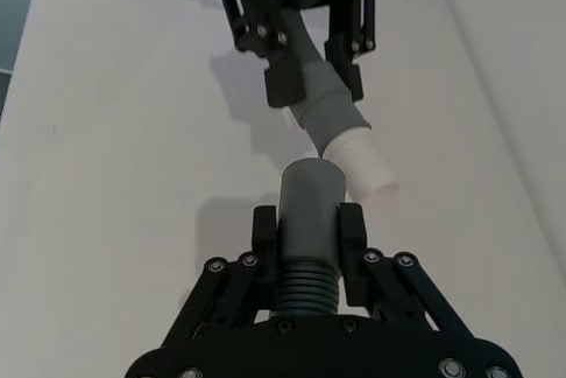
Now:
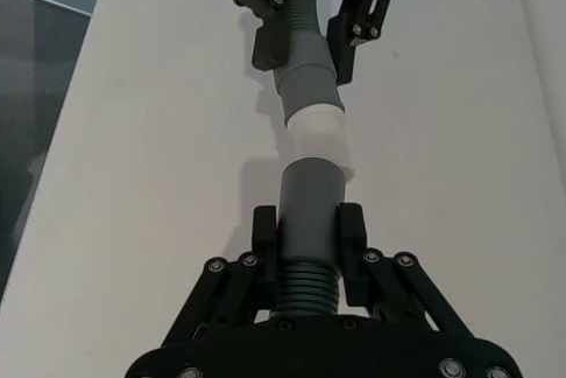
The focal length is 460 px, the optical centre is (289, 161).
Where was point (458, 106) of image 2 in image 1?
[409, 117]
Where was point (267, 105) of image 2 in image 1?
[220, 139]
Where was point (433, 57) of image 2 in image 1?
[378, 73]
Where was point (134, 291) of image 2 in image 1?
[101, 359]
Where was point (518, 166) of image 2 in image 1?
[475, 168]
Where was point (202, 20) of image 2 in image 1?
[141, 60]
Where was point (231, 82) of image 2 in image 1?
[179, 119]
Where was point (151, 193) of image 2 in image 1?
[108, 247]
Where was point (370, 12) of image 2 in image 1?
moved
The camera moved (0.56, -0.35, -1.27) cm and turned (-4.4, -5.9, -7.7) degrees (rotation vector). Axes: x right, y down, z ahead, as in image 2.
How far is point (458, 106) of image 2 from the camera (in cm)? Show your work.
Same point in image 1: (409, 117)
Lens distortion: small
Corrected for the turn = (409, 117) rotated by (4.4, 5.9, 7.7) degrees = (470, 100)
Parallax in x = 470 - 458 = 12 px
Pixels from centre = 470 - 289 = 181 px
Depth = (focal length * move right - pixels from centre * move ahead) / parallax = (460 * 0.56 - 181 * (-1.27)) / 12 = (257.6 - (-229.87)) / 12 = 487.47 / 12 = 40.6 cm
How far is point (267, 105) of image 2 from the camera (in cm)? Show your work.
Same point in image 1: (220, 139)
Lens distortion: small
Corrected for the turn = (220, 139) rotated by (4.4, 5.9, 7.7) degrees = (273, 98)
Parallax in y = 98 - 105 = -7 px, too small to triangulate
Depth by eye ~ 34.2 cm
